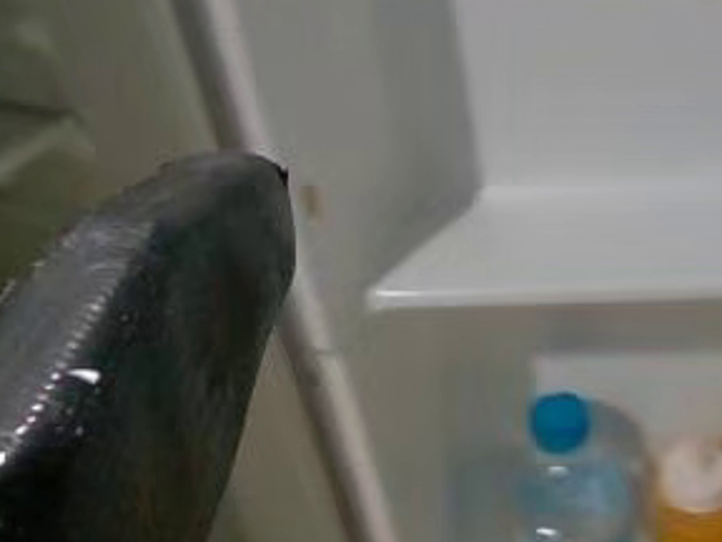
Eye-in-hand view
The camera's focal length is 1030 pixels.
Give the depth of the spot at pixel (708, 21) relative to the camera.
about 37.2 cm
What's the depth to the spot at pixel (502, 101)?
about 42.4 cm
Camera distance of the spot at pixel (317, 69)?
about 41.0 cm
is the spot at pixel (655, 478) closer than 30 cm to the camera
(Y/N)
N
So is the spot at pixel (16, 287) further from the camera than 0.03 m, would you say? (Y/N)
Y
